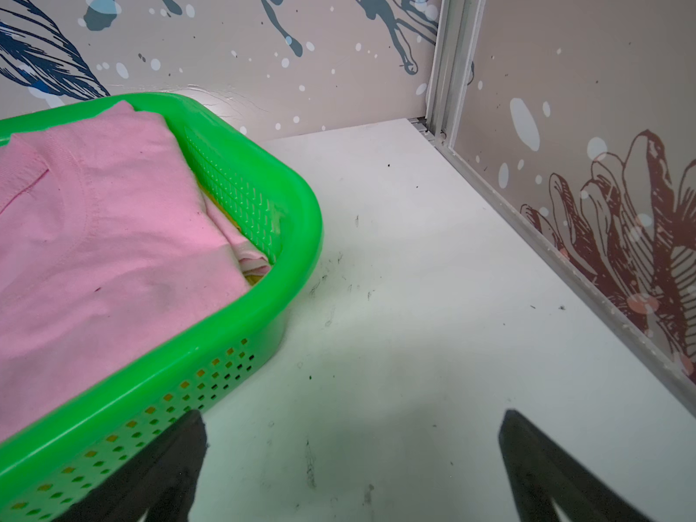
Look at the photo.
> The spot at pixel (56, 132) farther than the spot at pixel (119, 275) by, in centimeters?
5.2 cm
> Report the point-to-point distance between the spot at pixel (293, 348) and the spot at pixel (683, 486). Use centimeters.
23.0 cm
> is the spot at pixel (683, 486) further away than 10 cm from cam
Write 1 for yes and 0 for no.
1
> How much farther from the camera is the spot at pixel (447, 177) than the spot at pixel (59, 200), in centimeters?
10.5 cm
